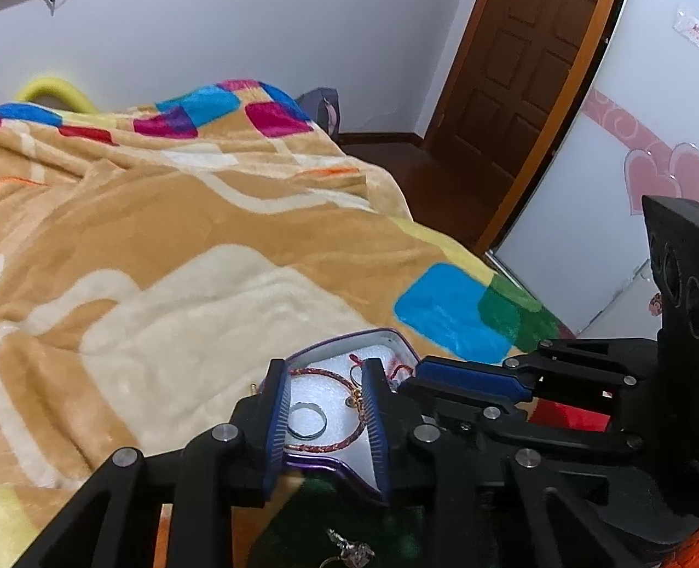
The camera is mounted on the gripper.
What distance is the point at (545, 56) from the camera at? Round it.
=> The point at (545, 56) has a depth from the camera of 4 ft.
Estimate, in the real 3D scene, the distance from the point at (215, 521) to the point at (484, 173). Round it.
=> The estimated distance from the point at (484, 173) to the point at (215, 521) is 7 ft.
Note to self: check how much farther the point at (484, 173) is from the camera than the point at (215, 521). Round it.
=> The distance from the camera to the point at (484, 173) exceeds that to the point at (215, 521) by 6 ft.
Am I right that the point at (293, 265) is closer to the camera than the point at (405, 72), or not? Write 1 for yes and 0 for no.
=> 1
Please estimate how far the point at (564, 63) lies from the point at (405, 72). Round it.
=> The vector from the point at (564, 63) to the point at (405, 72) has a length of 3 ft.
